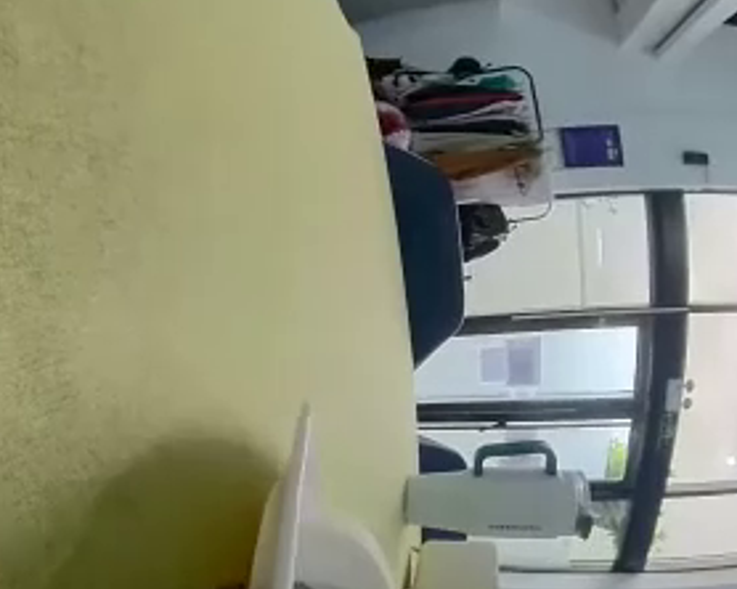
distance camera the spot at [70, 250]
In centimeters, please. 8.6 centimeters
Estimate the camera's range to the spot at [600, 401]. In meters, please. 3.410 meters
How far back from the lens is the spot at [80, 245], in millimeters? 89 millimeters
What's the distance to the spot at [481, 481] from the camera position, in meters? 0.503 meters
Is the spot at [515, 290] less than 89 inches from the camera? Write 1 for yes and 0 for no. 0
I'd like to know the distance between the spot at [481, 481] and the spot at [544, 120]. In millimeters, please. 3157 millimeters
